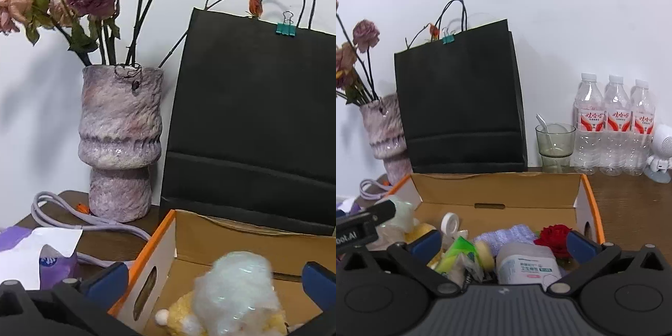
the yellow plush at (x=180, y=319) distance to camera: 193mm.
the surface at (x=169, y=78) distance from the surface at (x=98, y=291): 392mm.
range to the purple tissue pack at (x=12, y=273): 176mm.
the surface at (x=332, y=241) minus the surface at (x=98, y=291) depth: 169mm.
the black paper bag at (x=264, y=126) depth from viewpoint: 326mm.
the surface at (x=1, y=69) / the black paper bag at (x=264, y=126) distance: 616mm.
